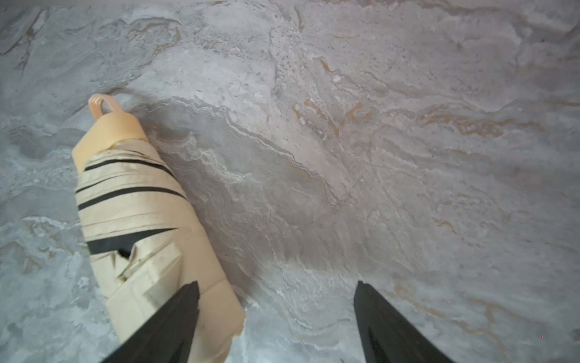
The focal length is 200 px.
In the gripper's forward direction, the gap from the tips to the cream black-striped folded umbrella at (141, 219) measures three centimetres.
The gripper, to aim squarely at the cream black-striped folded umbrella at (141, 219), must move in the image up.
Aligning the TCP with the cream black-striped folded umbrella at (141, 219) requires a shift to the left.
